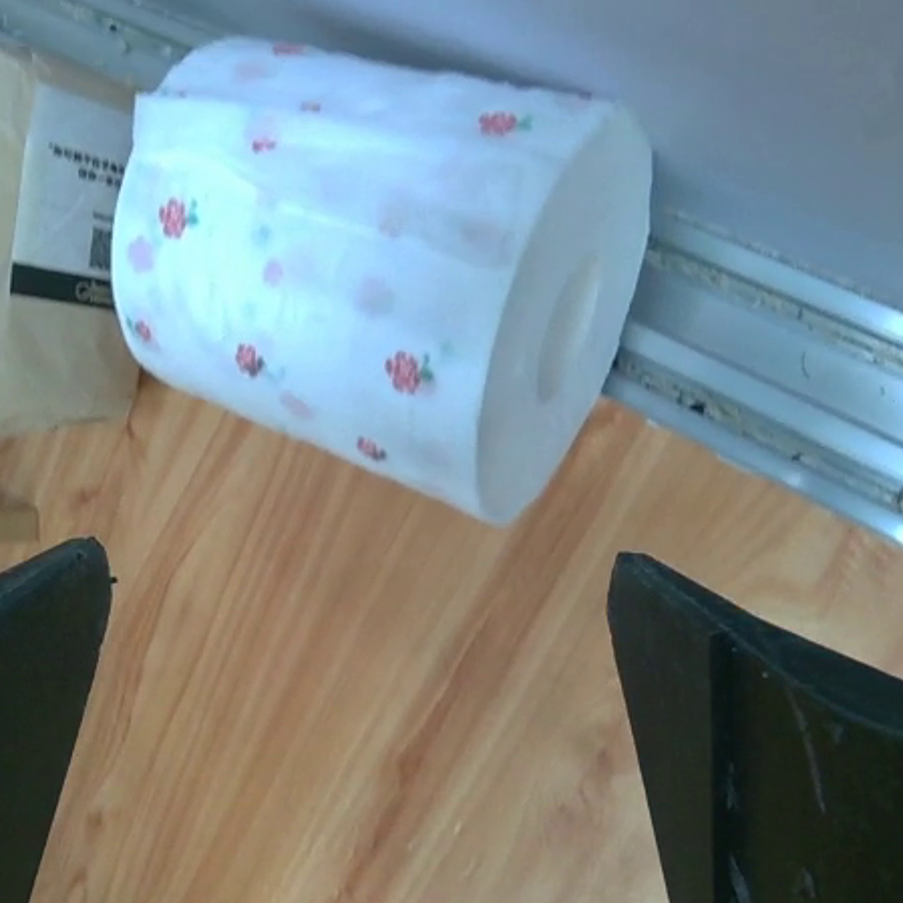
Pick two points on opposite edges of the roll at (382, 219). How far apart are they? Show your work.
Actual size ~ 9.6 cm
Edges: (338, 455), (410, 72)
Size in pixels = sqrt((410 - 338)**2 + (455 - 72)**2) = 390 px
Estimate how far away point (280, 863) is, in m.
0.331
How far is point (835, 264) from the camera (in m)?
0.262
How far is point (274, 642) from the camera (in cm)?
33.2
